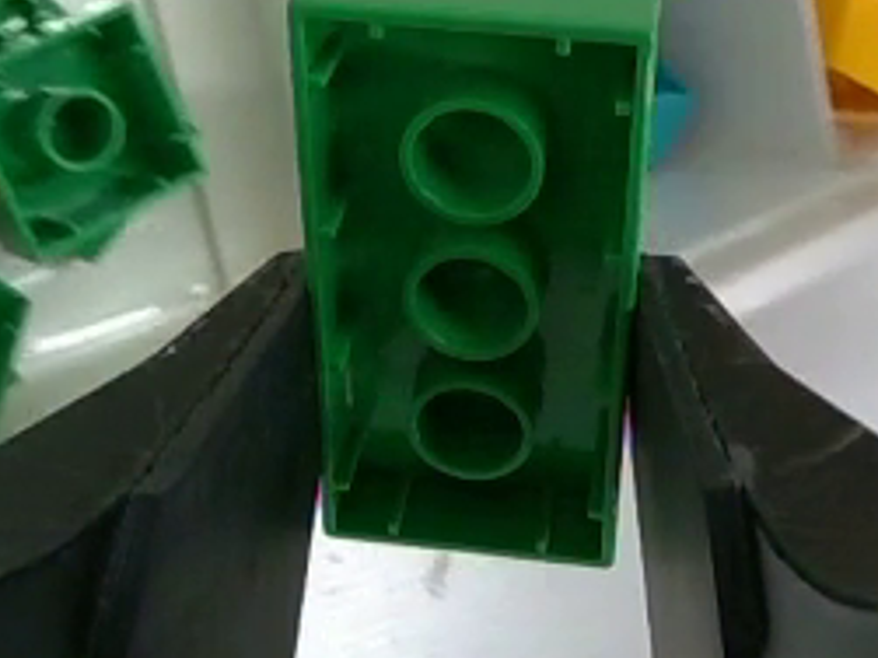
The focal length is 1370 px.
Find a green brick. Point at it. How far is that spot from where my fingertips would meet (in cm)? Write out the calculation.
Where the fingertips would meet: pixel (499, 284), depth ≈ 14.9 cm
Green brick: pixel (470, 106), depth ≈ 12.0 cm
Ahead = object depth − fingertip depth = 12.0 − 14.9 = -2.9 cm
Right of the fingertips ≈ -0.1 cm
Down from the fingertips ≈ -1.9 cm
Distance = √(ahead² + right² + down²) = √((-2.9)² + (-0.1)² + (-1.9)²) = 3.5 cm
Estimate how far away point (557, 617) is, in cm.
32.1
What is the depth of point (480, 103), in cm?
12.0
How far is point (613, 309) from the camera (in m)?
0.134
